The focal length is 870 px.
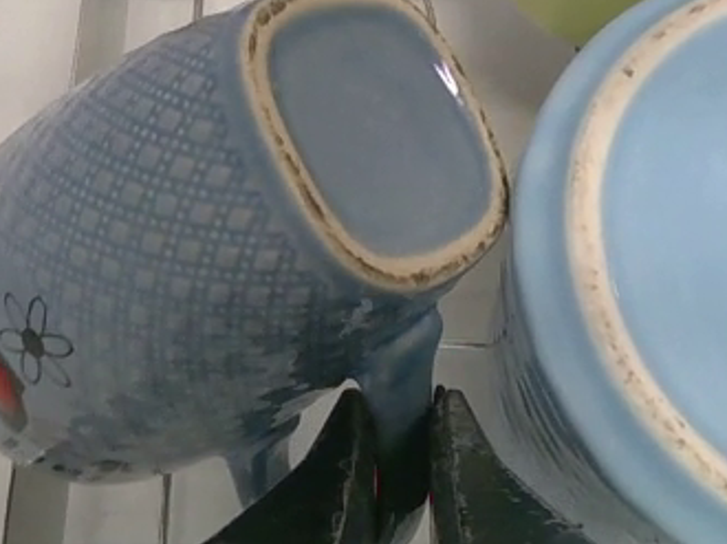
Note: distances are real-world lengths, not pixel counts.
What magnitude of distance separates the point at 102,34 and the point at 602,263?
209mm

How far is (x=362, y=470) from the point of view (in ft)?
0.37

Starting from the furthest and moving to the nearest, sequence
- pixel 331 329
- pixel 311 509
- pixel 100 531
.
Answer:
pixel 100 531, pixel 331 329, pixel 311 509

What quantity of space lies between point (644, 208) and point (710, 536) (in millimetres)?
43

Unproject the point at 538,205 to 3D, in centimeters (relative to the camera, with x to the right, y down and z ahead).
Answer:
(2.4, -0.9, 11.5)

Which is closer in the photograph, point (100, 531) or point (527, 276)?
point (527, 276)

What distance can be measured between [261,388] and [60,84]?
0.19 meters

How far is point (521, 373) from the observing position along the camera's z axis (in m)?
0.12

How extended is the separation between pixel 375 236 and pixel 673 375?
0.136 feet

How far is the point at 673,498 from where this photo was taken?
4.03 inches

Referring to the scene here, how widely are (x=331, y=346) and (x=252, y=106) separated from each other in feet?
0.11

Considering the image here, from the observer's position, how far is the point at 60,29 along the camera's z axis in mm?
279

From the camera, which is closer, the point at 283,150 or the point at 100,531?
the point at 283,150

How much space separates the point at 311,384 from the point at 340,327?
1.2 centimetres

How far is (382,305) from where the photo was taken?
11.2cm

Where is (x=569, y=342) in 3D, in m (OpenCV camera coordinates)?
(0.026, 0.009, 0.108)

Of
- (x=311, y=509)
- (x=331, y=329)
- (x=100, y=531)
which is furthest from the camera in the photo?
(x=100, y=531)

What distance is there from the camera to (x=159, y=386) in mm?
116

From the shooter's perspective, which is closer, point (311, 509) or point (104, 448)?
point (311, 509)

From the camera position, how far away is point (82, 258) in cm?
11.2

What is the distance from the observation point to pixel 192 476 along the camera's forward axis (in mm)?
226

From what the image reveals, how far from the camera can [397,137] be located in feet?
0.38

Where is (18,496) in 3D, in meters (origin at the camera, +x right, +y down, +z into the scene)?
(-0.086, 0.056, 0.219)
